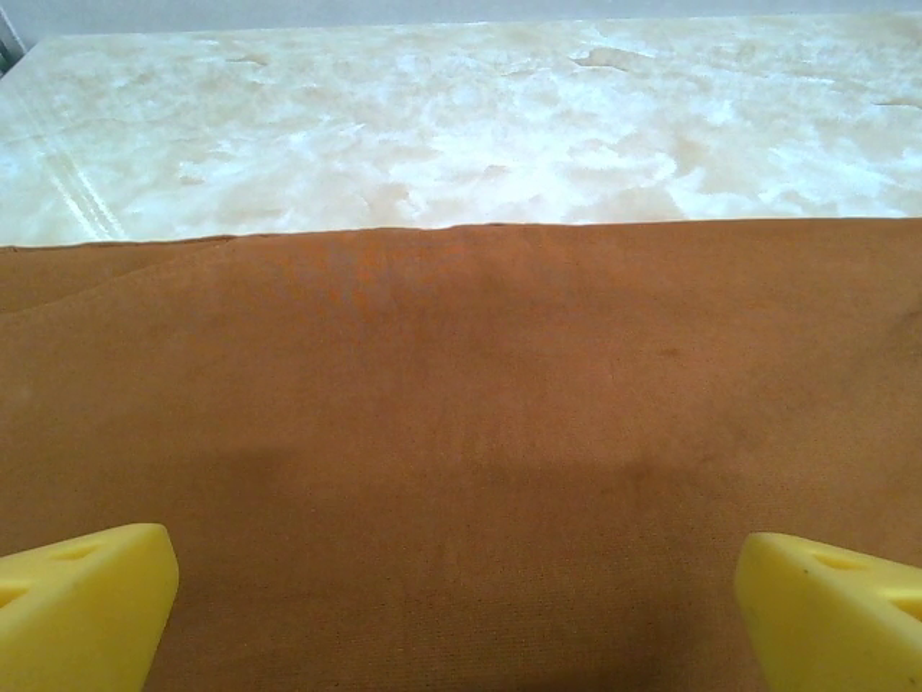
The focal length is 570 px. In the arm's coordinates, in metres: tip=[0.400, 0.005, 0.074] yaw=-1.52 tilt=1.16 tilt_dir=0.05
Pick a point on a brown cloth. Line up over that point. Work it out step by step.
Brown cloth: pixel (481, 457)
Where the gripper would land: (455, 634)
Gap right in the image ≈ 0.007 m
Gap up in the image ≈ 0.045 m
Image right, in the arm's axes = (cos(yaw), sin(yaw)) = (cos(-1.52), sin(-1.52)) = (0.051, -0.999)
Image up, in the arm's axes = (-sin(yaw), cos(yaw)) = (0.999, 0.051)
Move = gap right · image right + gap up · image up = 0.007 · (0.051, -0.999) + 0.045 · (0.999, 0.051) = (0.045, -0.005) m
New position = tip + move = (0.400, 0.005) + (0.045, -0.005) = (0.445, 0.000) m
Distance to move = √(0.045² + (-0.005)²) = 0.045 m
Lined up before the move (within 0.02 m)? 0.045 ≥ 0.02, so no
